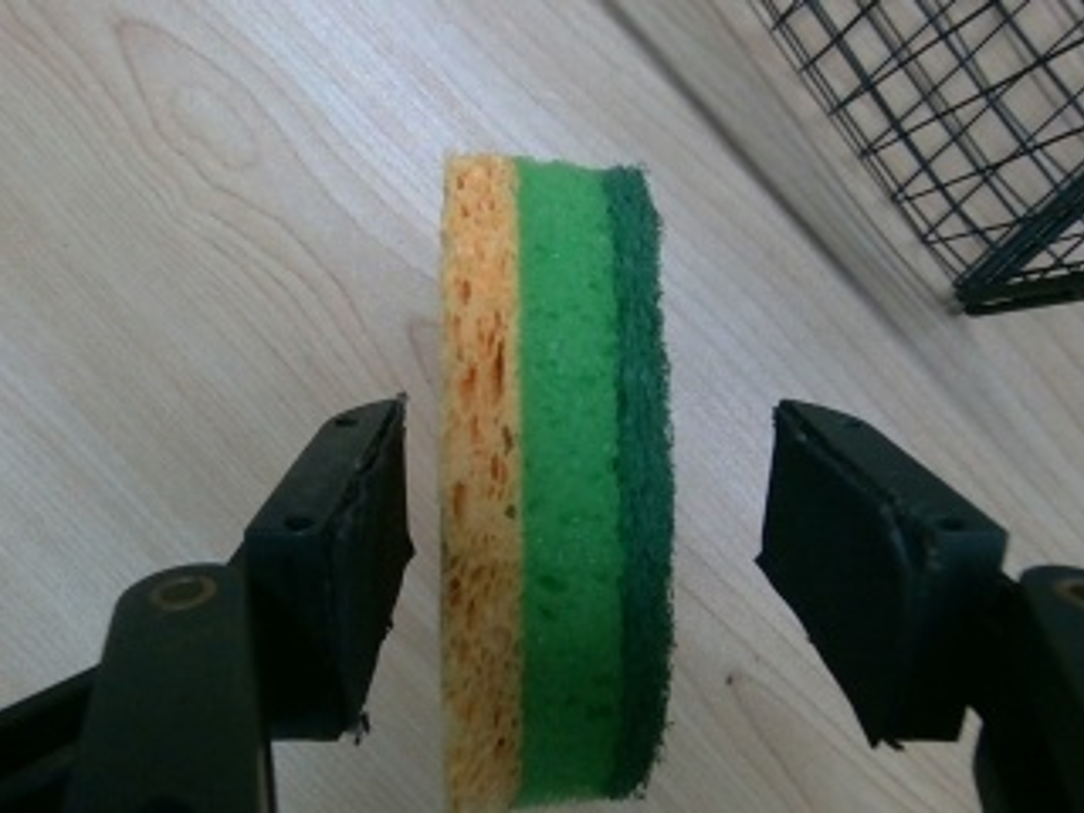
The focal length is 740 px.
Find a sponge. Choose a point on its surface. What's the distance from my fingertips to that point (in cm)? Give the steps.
Where the fingertips would meet: at (585, 448), depth ≈ 11.2 cm
Sponge: at (557, 364), depth ≈ 8.1 cm
Ahead = object depth - fingertip depth = 8.1 - 11.2 = -3.1 cm
Right of the fingertips ≈ -0.6 cm
Down from the fingertips ≈ -1.1 cm
Straight-line distance = √(ahead² + right² + down²) = √((-3.1)² + (-0.6)² + (-1.1)²) = 3.3 cm
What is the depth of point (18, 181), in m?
0.173
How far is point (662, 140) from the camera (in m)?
0.180
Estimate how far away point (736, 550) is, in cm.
18.3
